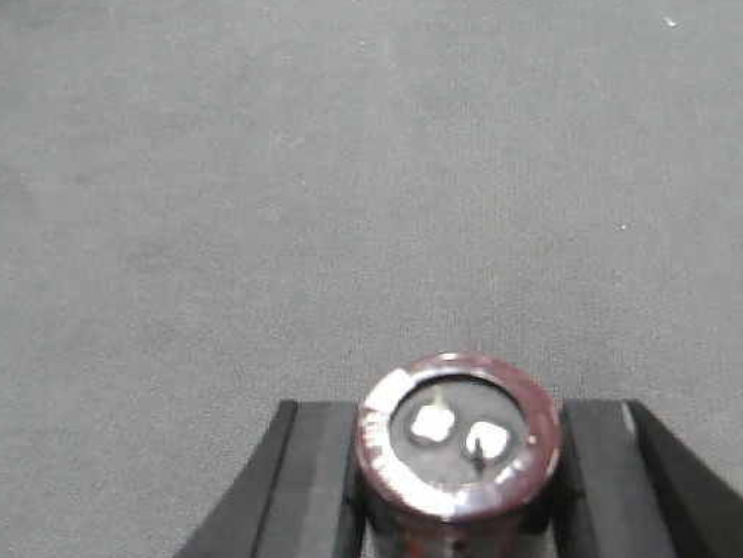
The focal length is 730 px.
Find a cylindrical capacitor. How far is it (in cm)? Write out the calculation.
Location: (456, 441)
Edges: (369, 494), (545, 494)
Size in pixels = 545 − 369 = 176 px
Physical size ≈ 2.3 cm
Distance = focal length × physical size / size in pixels = 730 × 2.3 / 176 = 9.5 cm
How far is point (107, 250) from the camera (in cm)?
50.7
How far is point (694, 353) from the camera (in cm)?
45.9
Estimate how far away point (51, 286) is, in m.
0.486
